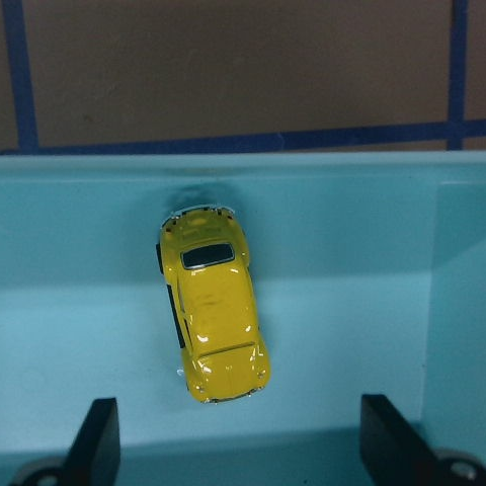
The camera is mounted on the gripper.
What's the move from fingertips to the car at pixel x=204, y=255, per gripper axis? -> 1.1 cm to the left, 4.6 cm up, 6.0 cm forward.
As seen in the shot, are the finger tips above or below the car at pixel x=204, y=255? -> Below.
